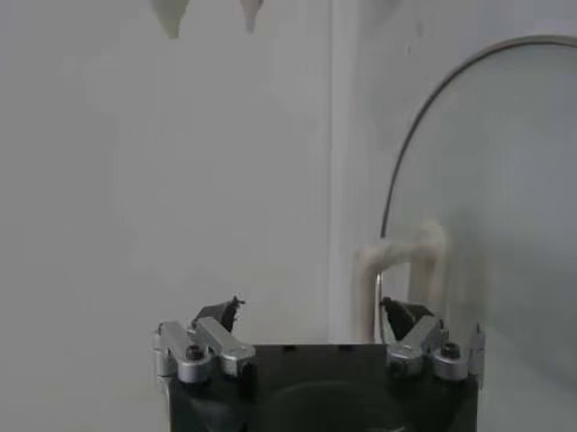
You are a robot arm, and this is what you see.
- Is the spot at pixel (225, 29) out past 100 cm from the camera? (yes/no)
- no
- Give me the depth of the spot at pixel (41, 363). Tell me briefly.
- Approximately 55.7 cm.
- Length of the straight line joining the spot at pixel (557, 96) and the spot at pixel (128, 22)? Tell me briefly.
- ~54.0 cm
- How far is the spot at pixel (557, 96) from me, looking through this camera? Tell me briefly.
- Roughly 16.9 cm from the viewpoint.
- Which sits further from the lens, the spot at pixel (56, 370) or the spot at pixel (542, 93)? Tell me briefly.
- The spot at pixel (56, 370), I'd say.
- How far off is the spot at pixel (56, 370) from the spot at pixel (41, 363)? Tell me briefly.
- About 2.3 cm.
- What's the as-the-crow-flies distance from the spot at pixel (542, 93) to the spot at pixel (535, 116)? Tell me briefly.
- About 1.1 cm apart.
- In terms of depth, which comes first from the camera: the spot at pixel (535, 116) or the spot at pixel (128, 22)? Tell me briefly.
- Pretty sure it's the spot at pixel (535, 116).
